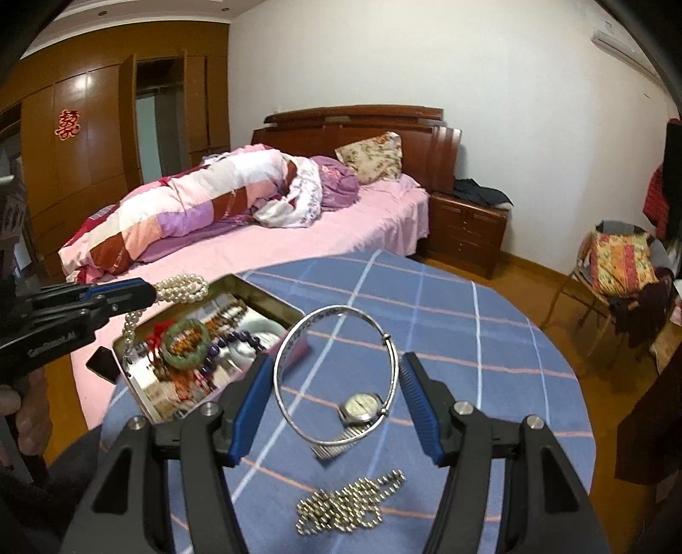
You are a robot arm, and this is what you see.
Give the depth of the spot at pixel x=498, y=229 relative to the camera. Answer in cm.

132.9 centimetres

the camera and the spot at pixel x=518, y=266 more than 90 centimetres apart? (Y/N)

Y

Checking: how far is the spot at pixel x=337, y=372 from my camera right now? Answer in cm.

27.4 centimetres

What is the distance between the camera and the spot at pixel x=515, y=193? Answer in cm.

145.7 centimetres

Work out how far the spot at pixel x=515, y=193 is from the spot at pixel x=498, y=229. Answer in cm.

48.1 centimetres

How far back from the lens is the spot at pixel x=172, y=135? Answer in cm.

227.6 centimetres

